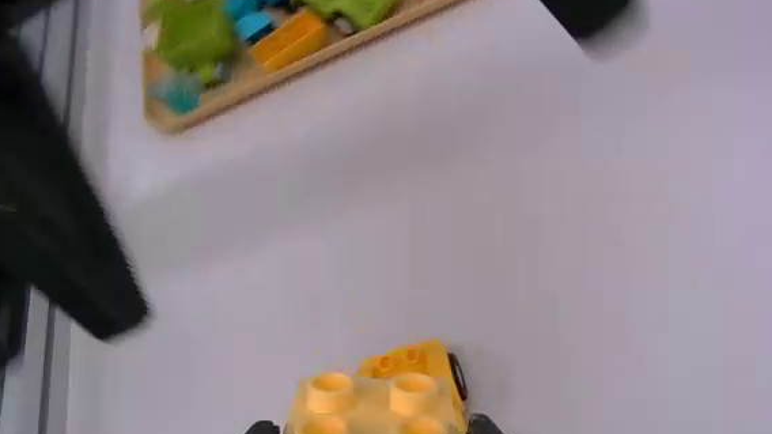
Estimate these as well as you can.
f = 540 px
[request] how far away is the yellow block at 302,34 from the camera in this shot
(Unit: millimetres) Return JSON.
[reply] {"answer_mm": 468}
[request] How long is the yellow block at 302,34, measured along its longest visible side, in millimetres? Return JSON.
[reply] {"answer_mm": 65}
